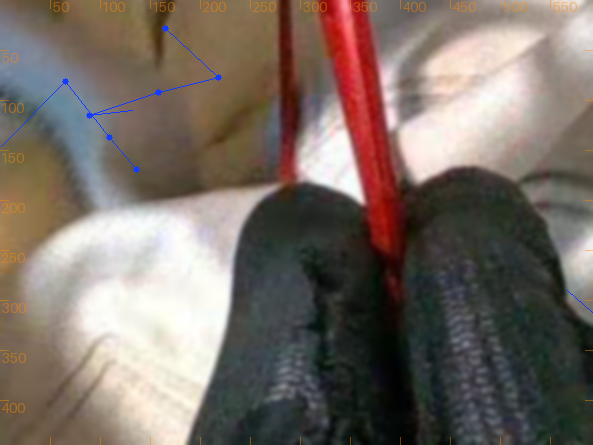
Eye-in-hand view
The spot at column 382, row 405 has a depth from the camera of 67 millimetres.
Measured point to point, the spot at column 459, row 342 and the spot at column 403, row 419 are 7 millimetres apart.
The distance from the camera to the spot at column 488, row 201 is 82 millimetres.
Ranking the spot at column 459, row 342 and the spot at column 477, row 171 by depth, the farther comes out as the spot at column 477, row 171.
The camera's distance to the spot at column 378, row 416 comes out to 66 millimetres.
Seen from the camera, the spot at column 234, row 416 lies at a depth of 66 millimetres.
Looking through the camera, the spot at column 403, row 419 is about 68 millimetres away.
